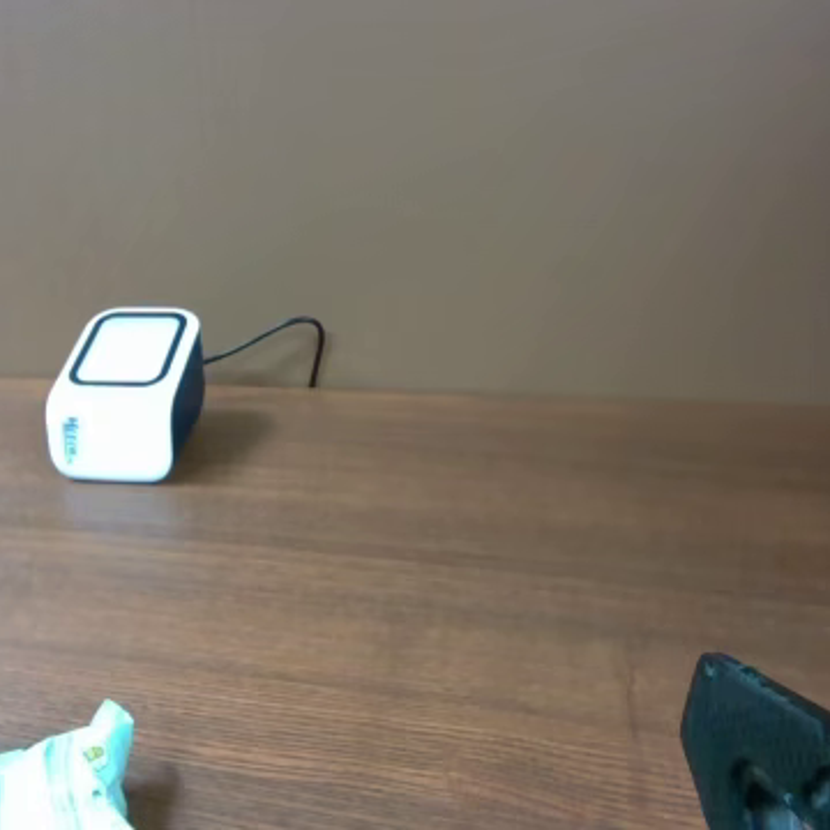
- can u tell if the white barcode scanner @ (x=125, y=402) is left or right of gripper
= left
- Looking down the gripper's axis, how far ahead of the tips is the white barcode scanner @ (x=125, y=402), in centimetres? Leave out the unit.
= 37.8
